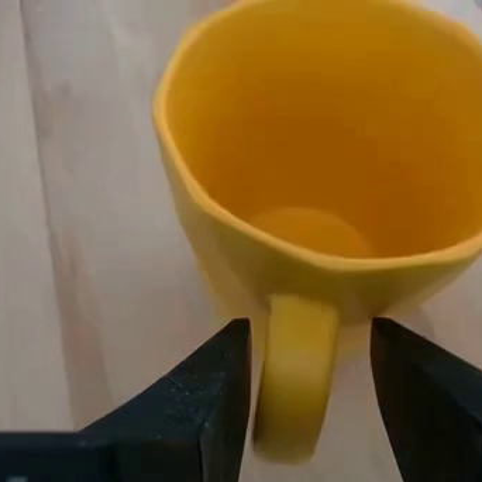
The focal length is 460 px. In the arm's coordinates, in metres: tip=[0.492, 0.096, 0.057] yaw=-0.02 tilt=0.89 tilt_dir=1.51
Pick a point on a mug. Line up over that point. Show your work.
Mug: pixel (347, 121)
Spot straight below the gripper: (316, 335)
Error right in the picture ≈ 0.014 m
Error up in the picture ≈ 0.076 m
Picture right, in the arm's axes = (cos(yaw), sin(yaw)) = (cos(-0.02), sin(-0.02)) = (1.000, -0.020)
Picture up, in the arm's axes = (-sin(yaw), cos(yaw)) = (0.020, 1.000)
Move = error right × picture right + error up × picture up = 0.014 × (1.000, -0.020) + 0.076 × (0.020, 1.000) = (0.016, 0.076) m
Goal = tip + move = (0.492, 0.096) + (0.016, 0.076) = (0.508, 0.172) m
Distance to move = √(0.016² + 0.076²) = 0.078 m
Lined up already (within 0.02 m)? 0.078 ≥ 0.02, so no
